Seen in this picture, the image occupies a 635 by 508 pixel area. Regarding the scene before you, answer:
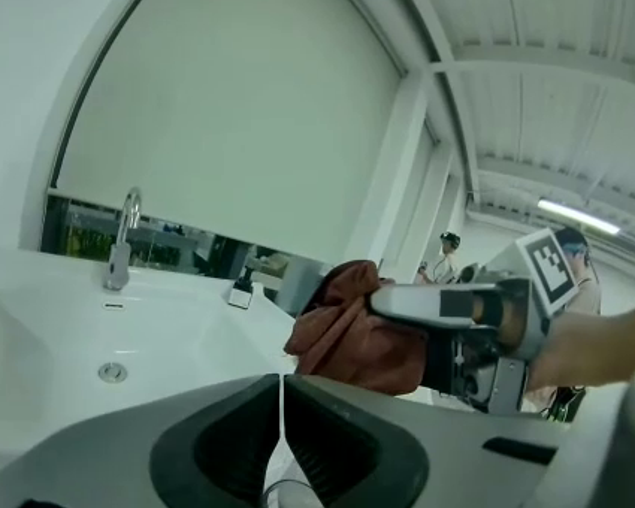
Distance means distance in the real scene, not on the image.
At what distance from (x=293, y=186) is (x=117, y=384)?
0.98 metres

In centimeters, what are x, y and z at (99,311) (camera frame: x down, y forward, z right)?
(12.3, 34.4, -47.0)

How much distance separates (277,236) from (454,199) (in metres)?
2.73

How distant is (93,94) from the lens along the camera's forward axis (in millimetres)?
383

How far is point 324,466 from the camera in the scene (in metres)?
0.07

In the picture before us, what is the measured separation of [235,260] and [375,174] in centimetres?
109.7

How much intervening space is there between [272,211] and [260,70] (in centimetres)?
59.3

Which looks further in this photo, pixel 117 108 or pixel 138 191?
pixel 117 108

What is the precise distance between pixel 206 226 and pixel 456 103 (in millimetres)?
2254

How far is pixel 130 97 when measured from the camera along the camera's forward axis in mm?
467

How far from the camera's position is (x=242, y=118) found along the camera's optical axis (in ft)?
2.50

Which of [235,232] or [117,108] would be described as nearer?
[117,108]

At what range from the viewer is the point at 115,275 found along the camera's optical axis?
37.6 centimetres

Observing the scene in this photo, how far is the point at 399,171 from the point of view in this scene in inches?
57.81

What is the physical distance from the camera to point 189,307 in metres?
0.54

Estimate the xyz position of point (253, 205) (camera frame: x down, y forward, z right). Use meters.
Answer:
(-0.207, 0.910, -0.264)

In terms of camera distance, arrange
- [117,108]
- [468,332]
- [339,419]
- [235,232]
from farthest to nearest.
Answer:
[235,232] > [117,108] > [468,332] > [339,419]

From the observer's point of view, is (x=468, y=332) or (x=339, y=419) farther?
(x=468, y=332)

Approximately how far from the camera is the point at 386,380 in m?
0.16

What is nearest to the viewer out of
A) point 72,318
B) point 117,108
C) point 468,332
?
point 468,332

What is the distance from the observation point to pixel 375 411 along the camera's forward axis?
7.0 centimetres

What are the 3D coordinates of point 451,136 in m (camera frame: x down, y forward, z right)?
(-1.185, 2.080, 1.396)

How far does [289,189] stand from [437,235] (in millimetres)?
2497
